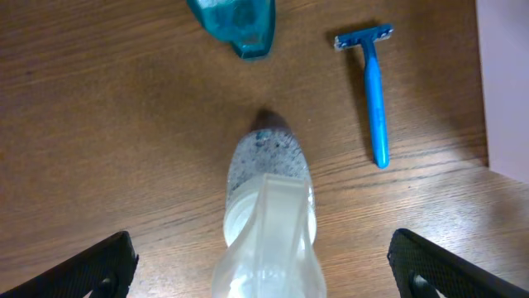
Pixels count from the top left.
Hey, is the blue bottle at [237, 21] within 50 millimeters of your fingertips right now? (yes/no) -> No.
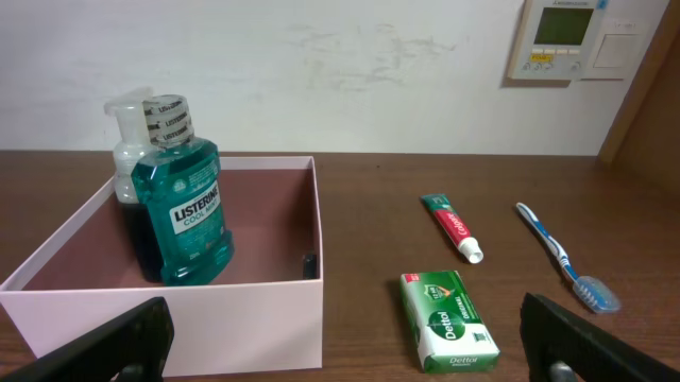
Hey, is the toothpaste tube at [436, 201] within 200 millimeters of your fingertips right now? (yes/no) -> No.
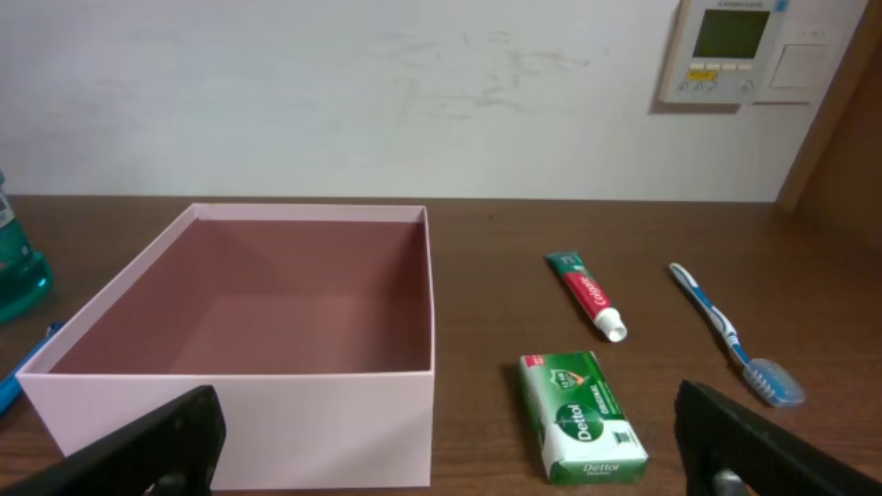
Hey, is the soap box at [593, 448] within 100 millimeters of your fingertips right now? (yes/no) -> No.
